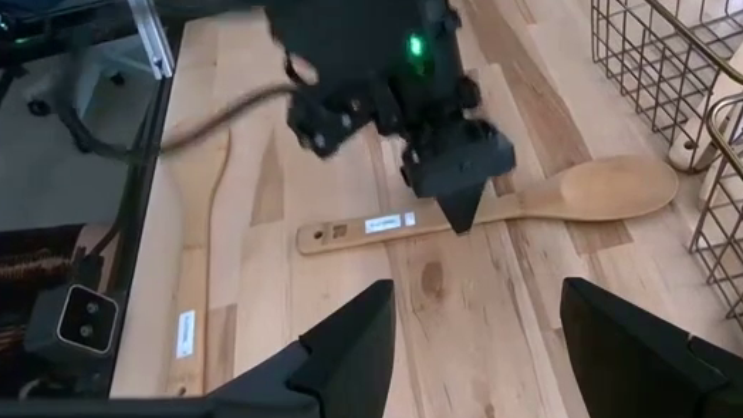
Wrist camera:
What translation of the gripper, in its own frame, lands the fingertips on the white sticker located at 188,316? left: 8.2 inches, down: 5.6 inches, forward: 8.2 inches
